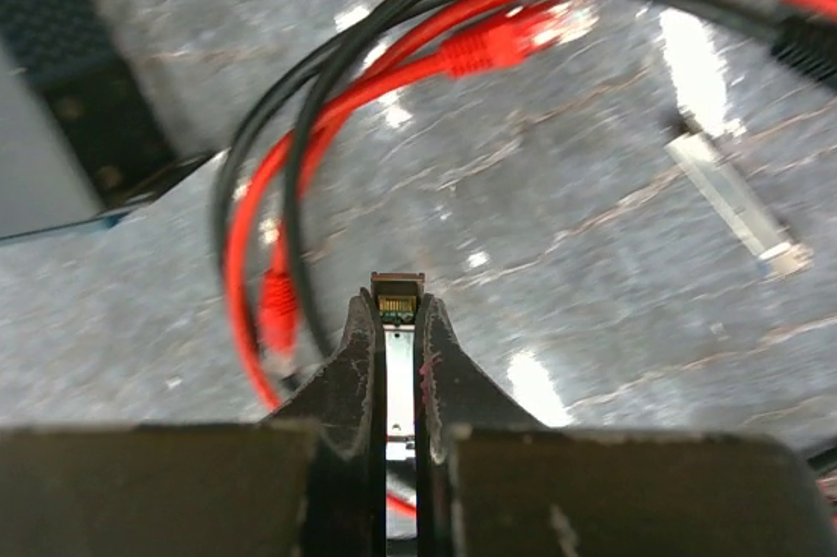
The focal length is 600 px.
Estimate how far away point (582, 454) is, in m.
0.033
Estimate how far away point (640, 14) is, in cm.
16.2
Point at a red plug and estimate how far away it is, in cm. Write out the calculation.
Location: (502, 41)
Endpoints: (446, 66), (587, 3)
Size in the image = √((587 − 446)² + (66 − 3)²) = 154 px
Physical size ≈ 4.2 cm
Depth = focal length × physical size ÷ size in the image = 600 × 4.2 ÷ 154 = 16.4 cm
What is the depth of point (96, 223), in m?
0.189
